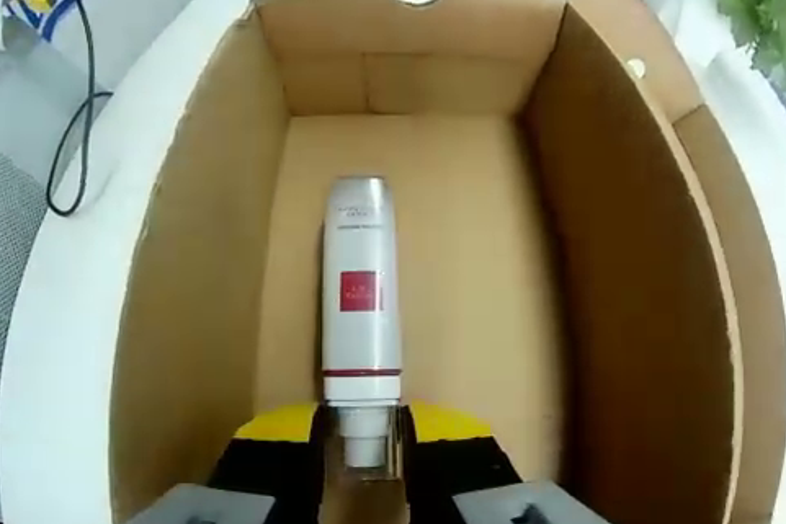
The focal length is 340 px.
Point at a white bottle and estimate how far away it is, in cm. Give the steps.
Pixel: (361, 301)
Edges: (324, 322), (399, 322)
Size in the image = 399 − 324 = 75 px
Real size ≈ 2.8 cm
Distance from the camera = focal length × real size / size in the image = 340 × 2.8 / 75 = 12.7 cm
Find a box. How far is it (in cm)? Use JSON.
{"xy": [572, 276], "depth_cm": 13.9}
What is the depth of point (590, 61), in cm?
10.7
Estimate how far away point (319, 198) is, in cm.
17.1
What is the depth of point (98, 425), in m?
0.133
